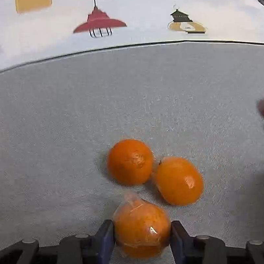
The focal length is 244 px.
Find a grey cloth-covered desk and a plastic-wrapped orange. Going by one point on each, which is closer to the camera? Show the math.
Grey cloth-covered desk: at (20, 145), depth: about 21.3 cm
Plastic-wrapped orange: at (142, 230), depth: about 12.9 cm
Comparison: 12.9 < 21.3
Answer: plastic-wrapped orange
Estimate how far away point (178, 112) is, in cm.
24.8
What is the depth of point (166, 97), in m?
0.26
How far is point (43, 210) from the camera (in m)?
0.18
